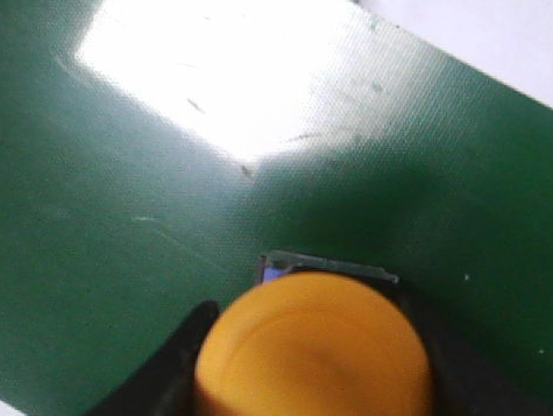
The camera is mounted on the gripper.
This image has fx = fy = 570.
- Is point 204,146 at a shallower depth than point 533,411? Answer in JSON.
- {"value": false}
- Compare the depth of point 370,371 and point 123,342. Which is farther? Answer in JSON.
- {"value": "point 123,342"}
- I need to know: is point 283,99 over 40 cm from the camera? Answer in JSON.
- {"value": false}
- How far is point 118,224 from where the picture was taken? Give it in centimeters. Answer in JSON.
- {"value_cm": 16.7}
- So how far away from us is point 351,4 in this picture? Give it in centimeters. Answer in JSON.
- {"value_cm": 16.0}
- what is distance between point 351,4 and point 533,411
Give it in centimeters. Answer in JSON.
- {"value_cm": 12.1}
- What's the 3D distance point 204,146 to point 370,371? Give it in centimeters. Answer in JSON.
- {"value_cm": 9.6}
- Work out how far point 118,224 is from point 283,99. Give it in centimeters. Answer in JSON.
- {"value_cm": 5.9}
